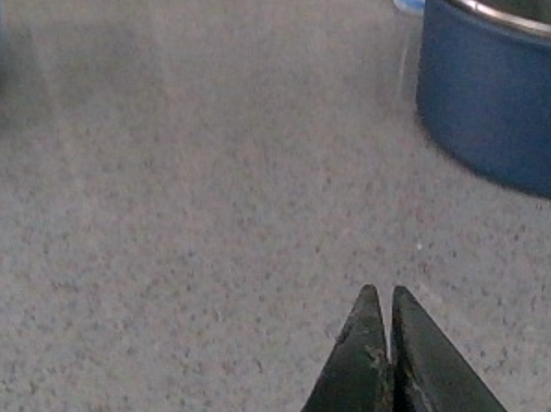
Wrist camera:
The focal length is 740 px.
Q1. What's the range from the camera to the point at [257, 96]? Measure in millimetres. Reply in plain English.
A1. Looking through the camera, the point at [257, 96] is about 434 mm away.

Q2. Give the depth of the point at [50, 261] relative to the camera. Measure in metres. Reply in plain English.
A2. The z-distance from the camera to the point at [50, 261] is 0.324 m.

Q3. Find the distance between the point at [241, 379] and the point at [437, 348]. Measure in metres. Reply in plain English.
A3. distance from the point at [241, 379] to the point at [437, 348] is roughly 0.195 m

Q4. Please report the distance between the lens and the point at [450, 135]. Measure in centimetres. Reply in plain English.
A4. From where the picture was taken, the point at [450, 135] is about 36.7 cm away.

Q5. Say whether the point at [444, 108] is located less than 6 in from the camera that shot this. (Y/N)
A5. N

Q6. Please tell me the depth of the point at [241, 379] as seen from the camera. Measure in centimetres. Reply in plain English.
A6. Along the camera's viewing axis, the point at [241, 379] is 27.4 cm out.

